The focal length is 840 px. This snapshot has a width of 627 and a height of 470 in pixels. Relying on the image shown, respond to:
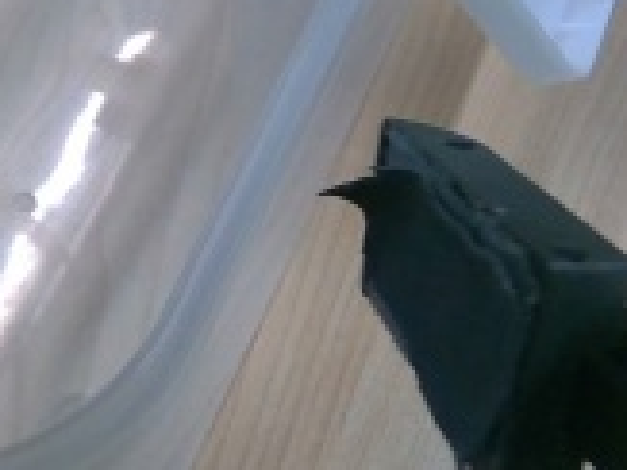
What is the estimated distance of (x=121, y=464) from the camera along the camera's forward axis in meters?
0.19

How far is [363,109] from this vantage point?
0.778 ft

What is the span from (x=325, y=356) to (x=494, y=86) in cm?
9.2

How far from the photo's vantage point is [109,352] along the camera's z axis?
0.655 ft

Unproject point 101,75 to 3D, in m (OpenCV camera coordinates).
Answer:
(-0.061, -0.046, 0.235)

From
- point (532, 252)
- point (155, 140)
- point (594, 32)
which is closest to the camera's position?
point (532, 252)

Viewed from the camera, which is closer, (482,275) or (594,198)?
(482,275)

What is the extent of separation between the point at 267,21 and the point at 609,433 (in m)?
0.19

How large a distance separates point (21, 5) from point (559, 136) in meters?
0.16

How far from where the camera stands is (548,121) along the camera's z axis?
0.24 metres

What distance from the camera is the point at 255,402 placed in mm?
198

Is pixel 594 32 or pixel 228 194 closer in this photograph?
pixel 594 32

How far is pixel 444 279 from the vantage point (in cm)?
9.4

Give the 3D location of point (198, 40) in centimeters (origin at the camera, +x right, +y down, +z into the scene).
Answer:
(-3.4, -5.7, 24.3)

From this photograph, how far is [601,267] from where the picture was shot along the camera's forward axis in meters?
0.08

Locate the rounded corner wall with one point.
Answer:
(301,59)

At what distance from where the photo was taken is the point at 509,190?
94mm

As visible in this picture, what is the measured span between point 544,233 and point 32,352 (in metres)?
0.15
